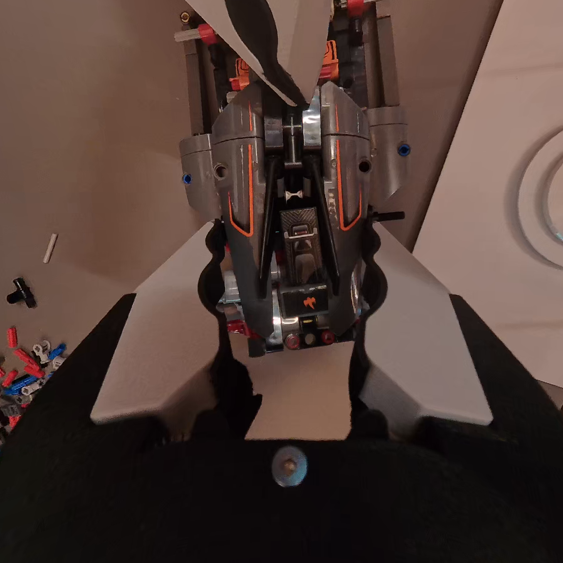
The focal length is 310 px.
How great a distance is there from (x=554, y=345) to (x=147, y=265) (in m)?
0.272

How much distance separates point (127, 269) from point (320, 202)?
0.551 feet

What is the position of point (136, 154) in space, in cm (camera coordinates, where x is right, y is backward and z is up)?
(-9.8, -20.9, 8.8)

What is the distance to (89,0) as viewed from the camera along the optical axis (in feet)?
0.619

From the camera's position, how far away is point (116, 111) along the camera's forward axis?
204 millimetres

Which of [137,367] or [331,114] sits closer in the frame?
[137,367]

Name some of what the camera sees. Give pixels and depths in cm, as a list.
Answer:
- white axle (50, 247): 23.4 cm
- beige table (44, 122): 21.4 cm
- black connector (22, 292): 24.2 cm

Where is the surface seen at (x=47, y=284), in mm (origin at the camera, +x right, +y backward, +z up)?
(-177, -245, -1)

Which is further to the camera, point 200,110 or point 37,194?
point 37,194

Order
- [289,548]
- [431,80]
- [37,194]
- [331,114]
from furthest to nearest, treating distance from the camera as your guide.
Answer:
[37,194] → [431,80] → [331,114] → [289,548]

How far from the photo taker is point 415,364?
7.1 cm

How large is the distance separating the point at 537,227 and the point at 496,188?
0.104 ft

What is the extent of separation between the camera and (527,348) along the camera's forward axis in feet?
0.632

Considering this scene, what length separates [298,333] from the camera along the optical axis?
14.6 cm

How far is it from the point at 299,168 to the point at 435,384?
9.7 cm

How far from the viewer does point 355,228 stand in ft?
0.434

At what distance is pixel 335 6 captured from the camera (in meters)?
0.151

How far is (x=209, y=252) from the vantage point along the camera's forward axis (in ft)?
0.355
